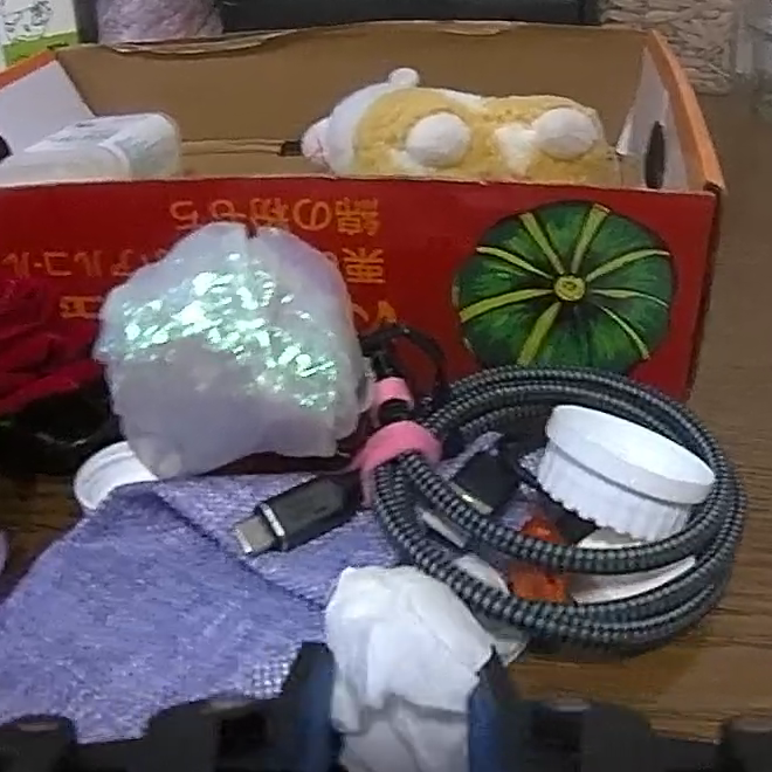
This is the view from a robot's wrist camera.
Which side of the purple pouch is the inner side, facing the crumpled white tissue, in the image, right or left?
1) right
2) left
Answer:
1
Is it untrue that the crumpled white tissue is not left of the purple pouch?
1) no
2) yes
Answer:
1
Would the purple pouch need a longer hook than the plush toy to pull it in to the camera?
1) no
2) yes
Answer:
1
